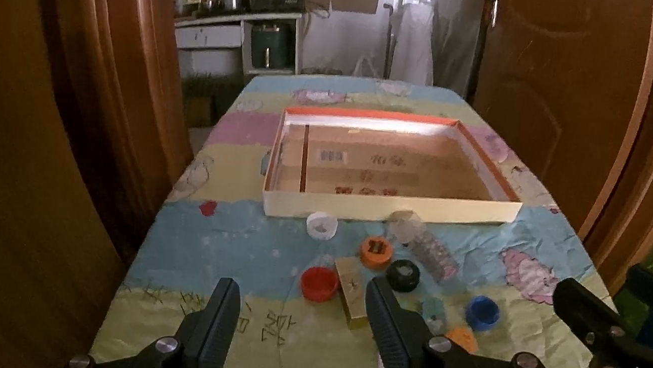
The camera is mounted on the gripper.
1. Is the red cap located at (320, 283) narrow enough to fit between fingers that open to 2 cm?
No.
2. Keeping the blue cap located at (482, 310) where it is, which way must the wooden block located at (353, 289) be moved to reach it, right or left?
right
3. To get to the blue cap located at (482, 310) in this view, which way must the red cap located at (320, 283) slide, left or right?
right
